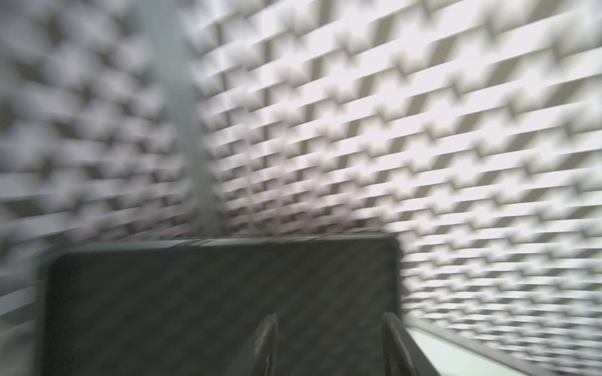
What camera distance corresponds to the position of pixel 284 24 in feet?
0.741

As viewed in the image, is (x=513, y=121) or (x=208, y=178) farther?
(x=208, y=178)

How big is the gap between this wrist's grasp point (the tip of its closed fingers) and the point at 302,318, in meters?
0.176

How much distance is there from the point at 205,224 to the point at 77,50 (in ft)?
0.918

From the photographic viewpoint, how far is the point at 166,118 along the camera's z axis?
0.301 m

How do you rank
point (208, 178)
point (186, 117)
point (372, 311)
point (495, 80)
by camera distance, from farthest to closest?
point (208, 178) > point (186, 117) > point (372, 311) > point (495, 80)

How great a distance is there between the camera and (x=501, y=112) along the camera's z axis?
22.3 cm

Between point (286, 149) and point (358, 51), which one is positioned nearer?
point (358, 51)

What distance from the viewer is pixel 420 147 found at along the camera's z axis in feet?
0.852

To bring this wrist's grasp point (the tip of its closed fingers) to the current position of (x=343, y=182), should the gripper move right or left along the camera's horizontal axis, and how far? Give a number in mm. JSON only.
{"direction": "right", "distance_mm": 53}

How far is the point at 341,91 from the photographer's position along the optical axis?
0.248m

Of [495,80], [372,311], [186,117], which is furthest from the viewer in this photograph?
[186,117]

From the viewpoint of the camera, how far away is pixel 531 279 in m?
0.310

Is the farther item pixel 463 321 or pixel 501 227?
pixel 463 321

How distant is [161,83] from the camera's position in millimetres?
273

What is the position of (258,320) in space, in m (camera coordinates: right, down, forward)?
(-0.056, 0.137, 0.239)

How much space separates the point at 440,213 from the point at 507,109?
0.137 metres

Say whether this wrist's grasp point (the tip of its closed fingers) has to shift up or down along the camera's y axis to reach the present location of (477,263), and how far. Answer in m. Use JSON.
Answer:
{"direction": "down", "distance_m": 0.053}

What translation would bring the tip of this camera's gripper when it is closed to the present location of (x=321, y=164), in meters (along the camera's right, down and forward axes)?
(0.020, -0.087, 0.207)

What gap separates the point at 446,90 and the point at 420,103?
2.6 cm

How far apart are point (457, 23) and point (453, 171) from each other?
0.485 feet

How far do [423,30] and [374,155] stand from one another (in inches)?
5.05

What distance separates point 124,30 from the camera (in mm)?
235

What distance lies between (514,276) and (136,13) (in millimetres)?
591

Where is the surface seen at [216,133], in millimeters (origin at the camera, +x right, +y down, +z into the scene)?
(-137, -82, 316)

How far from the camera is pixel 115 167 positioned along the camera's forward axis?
292 mm

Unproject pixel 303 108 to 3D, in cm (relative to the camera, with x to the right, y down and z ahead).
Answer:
(-0.5, -9.9, 26.7)
